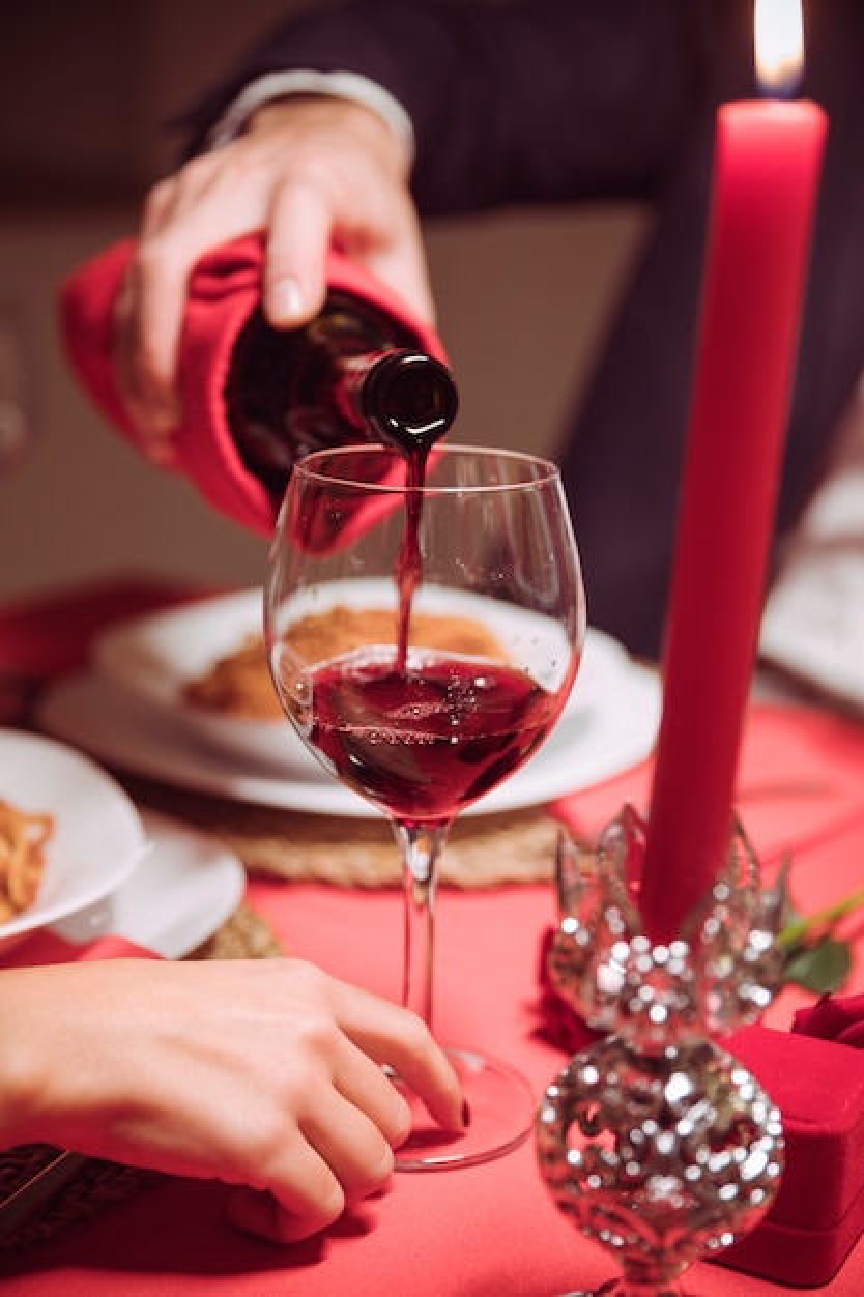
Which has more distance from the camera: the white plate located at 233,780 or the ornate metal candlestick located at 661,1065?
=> the white plate
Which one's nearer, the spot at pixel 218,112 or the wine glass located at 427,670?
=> the wine glass located at 427,670
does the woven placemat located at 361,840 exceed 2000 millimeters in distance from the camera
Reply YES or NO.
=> NO
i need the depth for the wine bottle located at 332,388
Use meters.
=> 0.921 meters
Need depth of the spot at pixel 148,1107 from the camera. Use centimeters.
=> 68.7 centimeters
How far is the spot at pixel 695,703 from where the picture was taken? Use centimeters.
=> 59.0 centimeters
